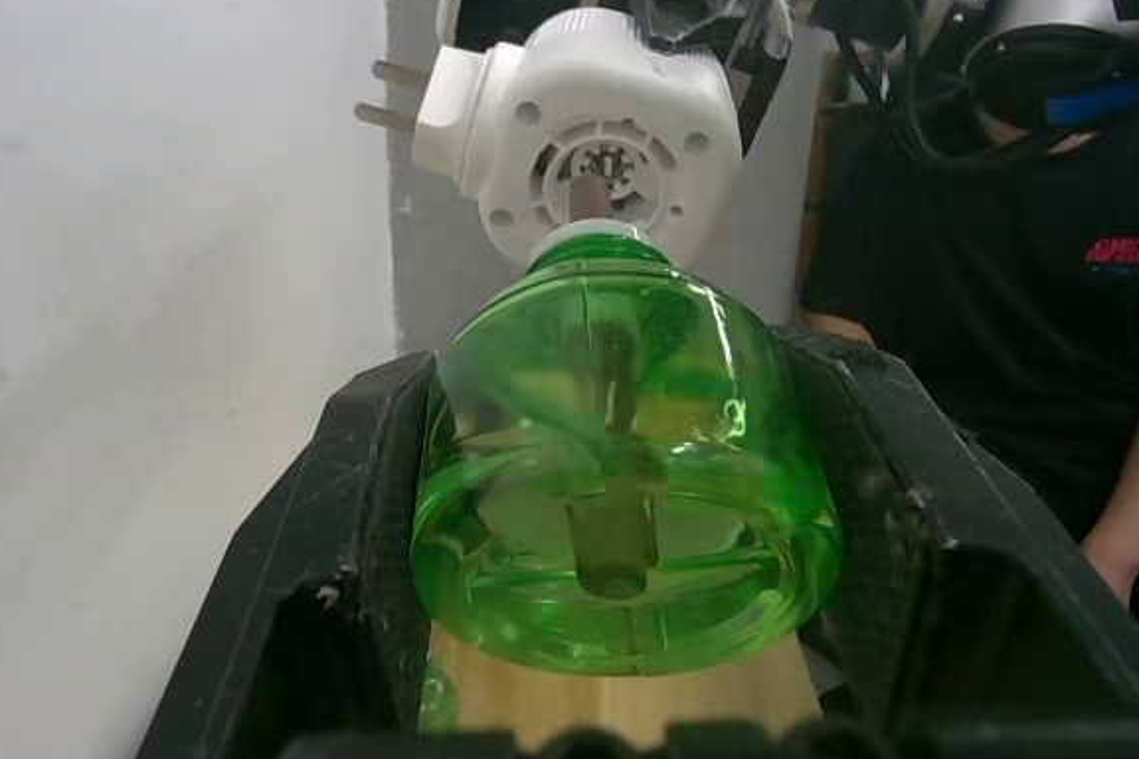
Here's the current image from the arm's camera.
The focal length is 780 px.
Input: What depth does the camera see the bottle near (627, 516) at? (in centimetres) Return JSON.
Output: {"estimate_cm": 7.6}
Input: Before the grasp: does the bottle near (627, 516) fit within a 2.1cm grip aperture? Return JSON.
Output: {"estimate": false}
